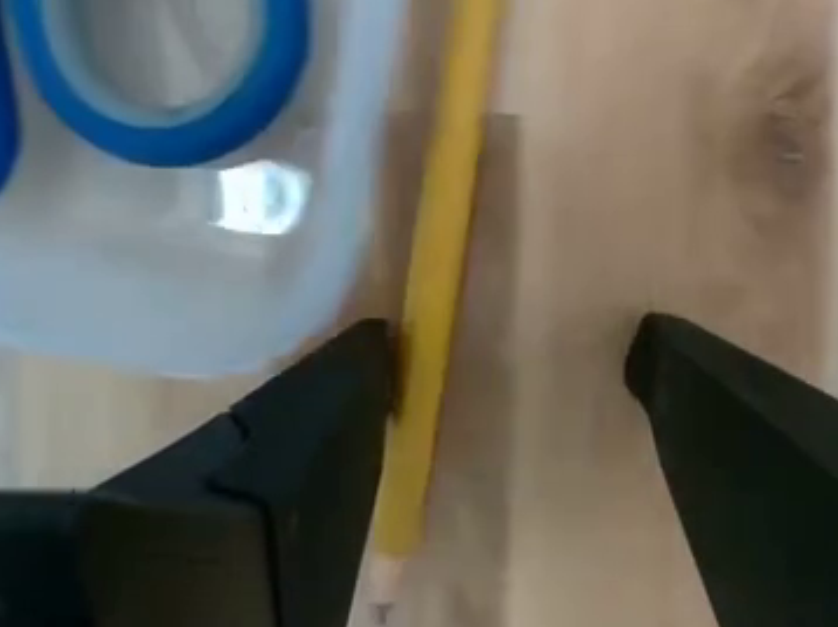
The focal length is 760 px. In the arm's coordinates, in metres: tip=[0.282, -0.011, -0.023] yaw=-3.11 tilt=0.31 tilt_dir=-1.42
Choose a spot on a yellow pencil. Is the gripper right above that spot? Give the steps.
Yellow pencil: pixel (455, 171)
Where the gripper would land: (524, 354)
Offset right in the picture ~ -0.009 m
Offset up in the picture ~ 0.026 m
Picture right, in the arm's axes = (cos(yaw), sin(yaw)) = (cos(-3.11), sin(-3.11)) = (-1.000, -0.032)
Picture up, in the arm's axes = (-sin(yaw), cos(yaw)) = (0.032, -1.000)
Move = offset right * picture right + offset up * picture up = -0.009 * (-1.000, -0.032) + 0.026 * (0.032, -1.000) = (0.010, -0.026) m
Goal = tip + move = (0.282, -0.011) + (0.010, -0.026) = (0.292, -0.037) m
Length of the move = sqrt(0.010**2 + (-0.026)**2) = 0.028 m
Lined up (within 0.02 m)? 0.028 >= 0.02, so no
